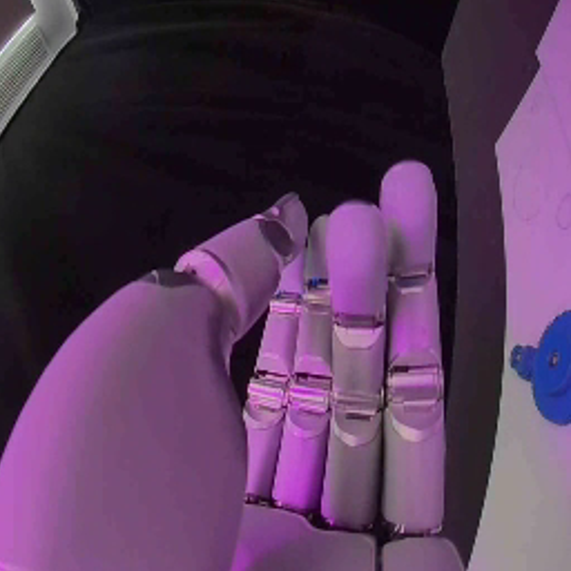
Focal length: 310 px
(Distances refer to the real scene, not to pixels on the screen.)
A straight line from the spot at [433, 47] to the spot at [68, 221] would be 1.101 m long.
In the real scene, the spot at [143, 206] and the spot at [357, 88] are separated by 0.577 m, point to point.
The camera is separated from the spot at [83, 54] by 0.940 m.
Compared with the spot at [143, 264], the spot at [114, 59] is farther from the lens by 0.294 m.
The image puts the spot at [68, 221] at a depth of 0.641 m.
